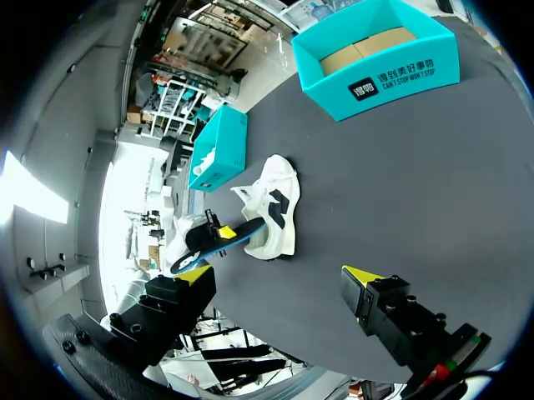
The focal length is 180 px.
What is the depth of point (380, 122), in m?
0.311
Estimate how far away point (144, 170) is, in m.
3.496
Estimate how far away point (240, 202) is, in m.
0.681
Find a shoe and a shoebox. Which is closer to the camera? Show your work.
Shoe: at (271, 199), depth ~ 43.3 cm
Shoebox: at (223, 133), depth ~ 63.7 cm
Comparison: 43.3 < 63.7
Answer: shoe
